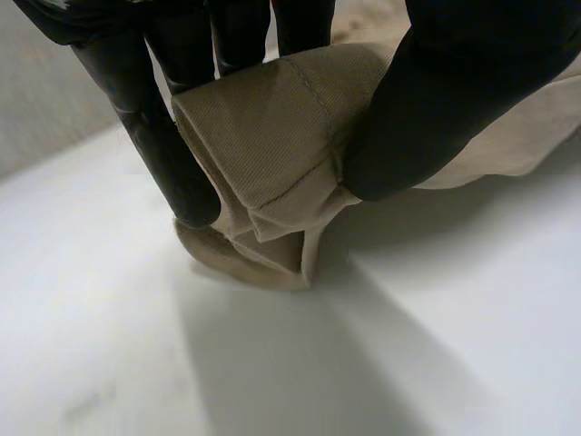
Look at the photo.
- measured depth of the spot at (80, 156): 57.2cm
- camera depth of the spot at (41, 177): 55.3cm
- point-to-point distance the spot at (64, 90)–the spot at (52, 83): 1.9cm
